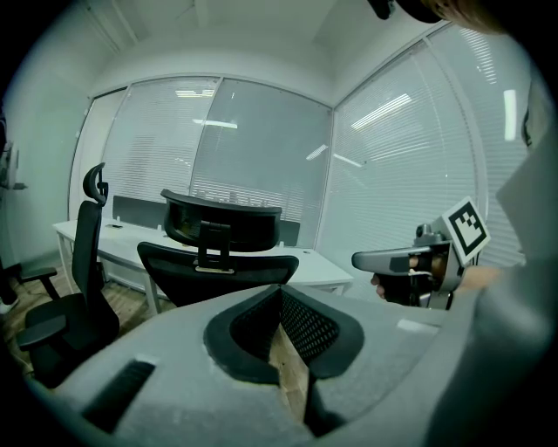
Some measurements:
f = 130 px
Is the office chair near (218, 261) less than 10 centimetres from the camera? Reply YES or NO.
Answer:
NO
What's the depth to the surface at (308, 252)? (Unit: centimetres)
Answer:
116.0
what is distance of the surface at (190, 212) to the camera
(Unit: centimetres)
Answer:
27.6
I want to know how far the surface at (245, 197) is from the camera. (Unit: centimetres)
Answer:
112.7
